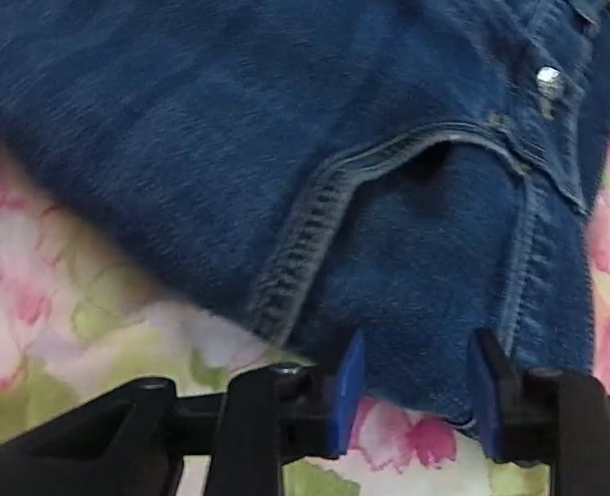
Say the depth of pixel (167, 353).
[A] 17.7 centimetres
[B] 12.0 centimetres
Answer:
A
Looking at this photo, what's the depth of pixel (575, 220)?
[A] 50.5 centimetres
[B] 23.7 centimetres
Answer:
B
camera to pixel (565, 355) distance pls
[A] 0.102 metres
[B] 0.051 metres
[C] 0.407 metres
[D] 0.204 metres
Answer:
D
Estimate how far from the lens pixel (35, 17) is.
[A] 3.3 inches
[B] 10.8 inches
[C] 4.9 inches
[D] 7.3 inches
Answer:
D
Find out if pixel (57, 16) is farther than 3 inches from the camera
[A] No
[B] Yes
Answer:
B
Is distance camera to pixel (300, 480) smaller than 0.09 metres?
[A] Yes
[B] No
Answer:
B
